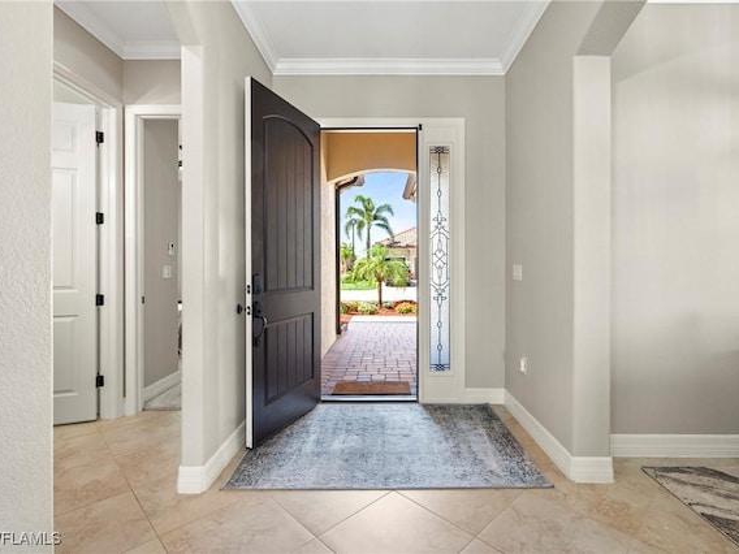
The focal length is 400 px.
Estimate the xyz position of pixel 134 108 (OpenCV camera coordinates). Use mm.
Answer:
(-1833, -1322, 3189)

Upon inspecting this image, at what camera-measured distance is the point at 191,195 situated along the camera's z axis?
6.95 ft

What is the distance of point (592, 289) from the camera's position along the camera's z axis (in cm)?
209

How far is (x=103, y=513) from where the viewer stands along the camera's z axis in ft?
6.36

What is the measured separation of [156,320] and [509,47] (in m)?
3.73

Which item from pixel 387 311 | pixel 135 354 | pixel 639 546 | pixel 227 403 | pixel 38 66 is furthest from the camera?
pixel 387 311

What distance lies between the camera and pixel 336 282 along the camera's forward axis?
6792 millimetres

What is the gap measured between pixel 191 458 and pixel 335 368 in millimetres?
2548

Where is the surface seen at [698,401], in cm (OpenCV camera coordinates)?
(203, 76, 234)

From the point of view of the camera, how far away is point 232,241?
249 cm

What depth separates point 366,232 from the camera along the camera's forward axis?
1206 cm

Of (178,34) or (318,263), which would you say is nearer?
(178,34)

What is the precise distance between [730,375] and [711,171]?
1.26 meters

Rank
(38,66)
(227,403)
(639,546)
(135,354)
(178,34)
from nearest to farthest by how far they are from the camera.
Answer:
1. (38,66)
2. (639,546)
3. (178,34)
4. (227,403)
5. (135,354)

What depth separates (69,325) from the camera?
307 centimetres

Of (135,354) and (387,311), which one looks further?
(387,311)

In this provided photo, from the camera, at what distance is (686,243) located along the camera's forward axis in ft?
7.59

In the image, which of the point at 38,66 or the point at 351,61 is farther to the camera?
the point at 351,61

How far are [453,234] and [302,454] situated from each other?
2026 millimetres

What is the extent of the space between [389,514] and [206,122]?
2.17 metres

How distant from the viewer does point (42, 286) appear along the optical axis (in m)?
1.10

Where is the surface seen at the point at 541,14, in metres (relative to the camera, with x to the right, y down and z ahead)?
(1.11, -1.69, 2.49)

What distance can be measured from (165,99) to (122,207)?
0.92 meters
